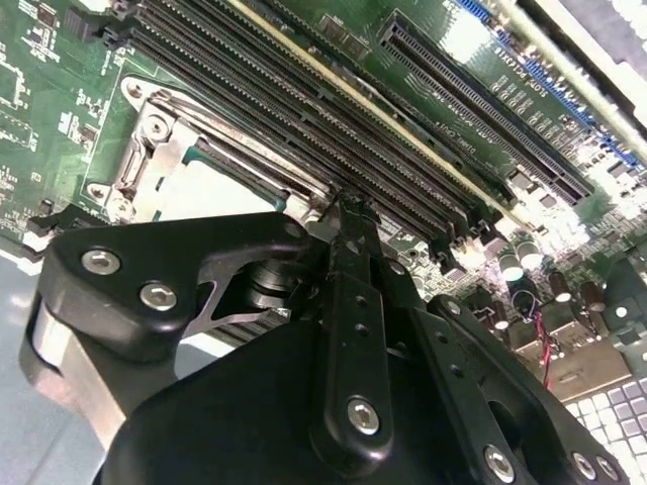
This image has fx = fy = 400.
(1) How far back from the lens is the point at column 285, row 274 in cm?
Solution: approx. 11 centimetres
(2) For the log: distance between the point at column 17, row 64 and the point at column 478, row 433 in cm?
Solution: approx. 18 centimetres
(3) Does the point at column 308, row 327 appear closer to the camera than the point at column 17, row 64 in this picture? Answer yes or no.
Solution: yes
